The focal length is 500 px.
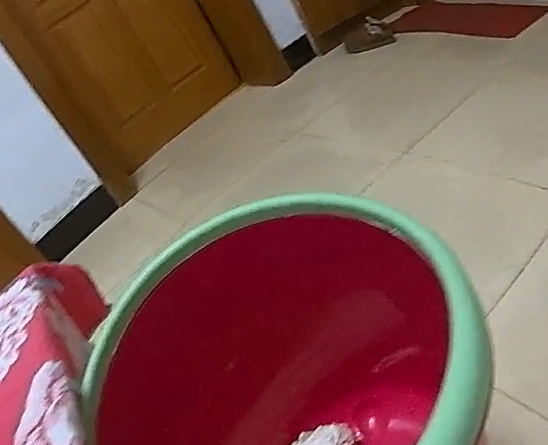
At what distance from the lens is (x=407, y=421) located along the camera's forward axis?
1.357 ft

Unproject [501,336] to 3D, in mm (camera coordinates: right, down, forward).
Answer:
(392, 180, 777)

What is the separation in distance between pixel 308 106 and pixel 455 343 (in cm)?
178.5

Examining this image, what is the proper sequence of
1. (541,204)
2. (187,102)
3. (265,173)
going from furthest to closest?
(187,102) → (265,173) → (541,204)

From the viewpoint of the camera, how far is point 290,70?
2.280 meters

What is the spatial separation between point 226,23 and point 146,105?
53.3cm

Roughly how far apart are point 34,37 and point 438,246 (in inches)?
79.22

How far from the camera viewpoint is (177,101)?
225.1 centimetres

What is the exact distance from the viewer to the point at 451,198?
1.119m

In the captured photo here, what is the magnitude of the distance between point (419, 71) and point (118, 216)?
4.146 ft

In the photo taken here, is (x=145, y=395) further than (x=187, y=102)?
No

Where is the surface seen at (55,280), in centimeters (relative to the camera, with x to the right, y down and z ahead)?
(-21.1, 4.9, 44.8)

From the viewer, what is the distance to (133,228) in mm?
1732

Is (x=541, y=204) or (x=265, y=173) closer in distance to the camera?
(x=541, y=204)

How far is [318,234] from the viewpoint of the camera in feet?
1.037

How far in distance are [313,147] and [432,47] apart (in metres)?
0.780

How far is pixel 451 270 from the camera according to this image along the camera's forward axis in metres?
0.215

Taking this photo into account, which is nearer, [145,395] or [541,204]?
[145,395]

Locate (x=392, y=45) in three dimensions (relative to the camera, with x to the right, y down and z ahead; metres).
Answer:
(0.514, -0.802, 2.081)

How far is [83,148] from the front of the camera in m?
1.803

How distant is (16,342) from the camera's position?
1.121 feet

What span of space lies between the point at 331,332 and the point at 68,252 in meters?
1.698

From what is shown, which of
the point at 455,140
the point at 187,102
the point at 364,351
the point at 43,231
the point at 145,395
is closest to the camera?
the point at 145,395
